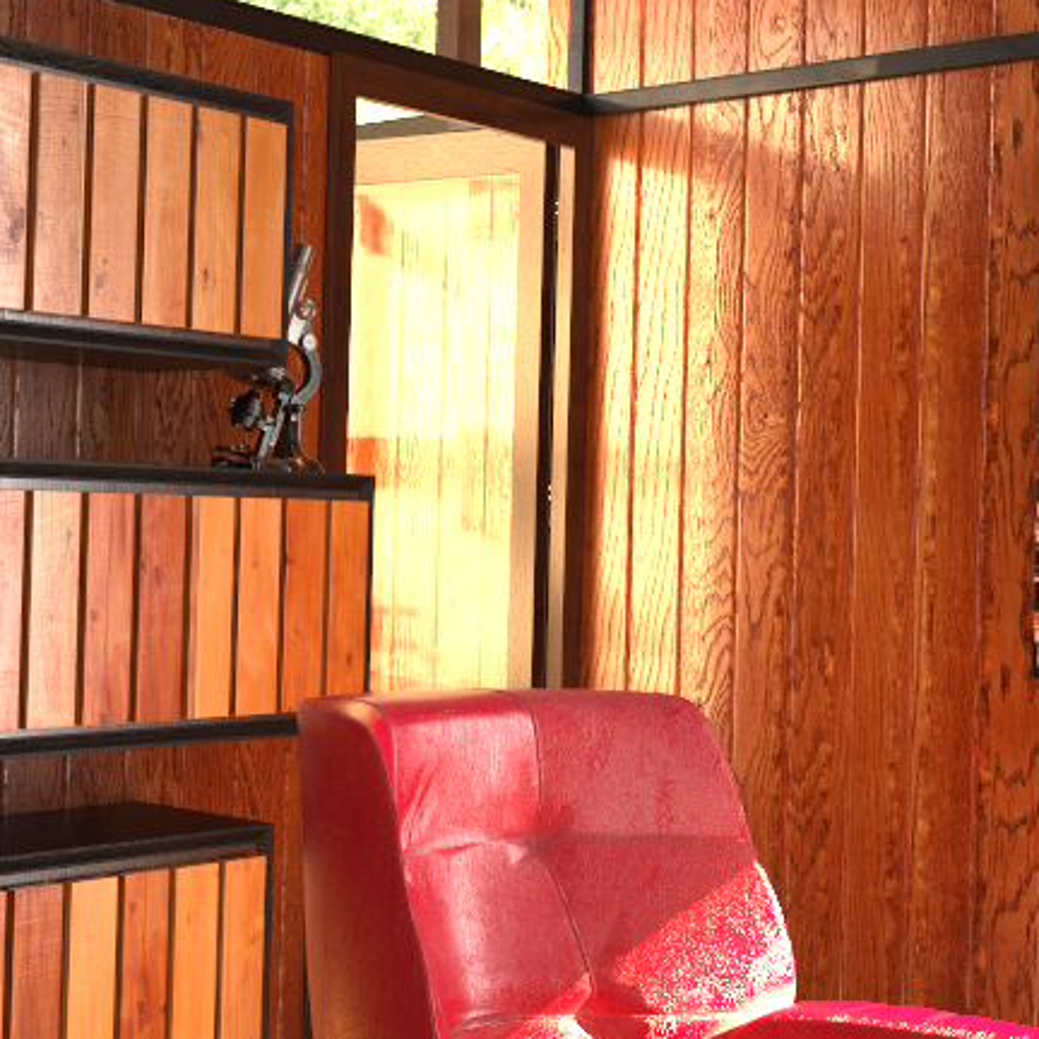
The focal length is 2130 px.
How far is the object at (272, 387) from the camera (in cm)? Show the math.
Edges: (299, 244), (288, 469)
Actual size: about 34.3 cm
Apparent size = sqrt((299 - 288)^2 + (469 - 244)^2) = 225 px
Depth = focal length * actual size / apparent size = 2130 * 34.3 / 225 = 324.7 cm
